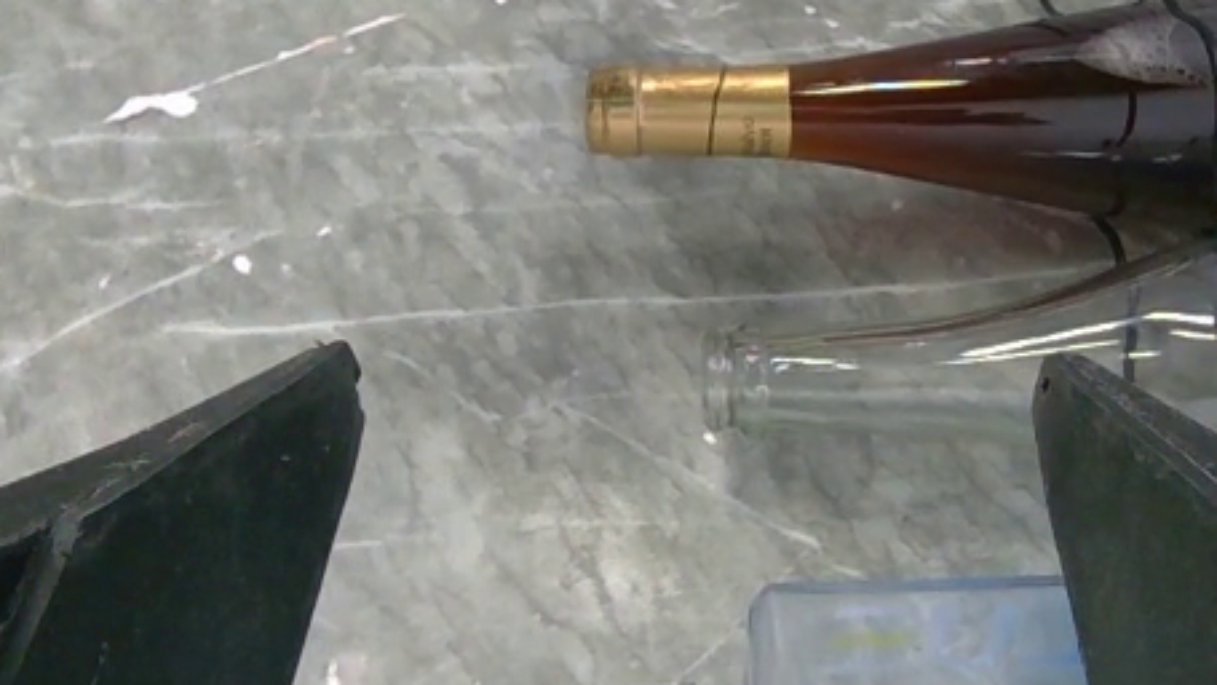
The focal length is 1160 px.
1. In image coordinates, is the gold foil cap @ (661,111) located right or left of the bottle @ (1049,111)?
Left.
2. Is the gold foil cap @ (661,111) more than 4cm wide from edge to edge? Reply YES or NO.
NO.
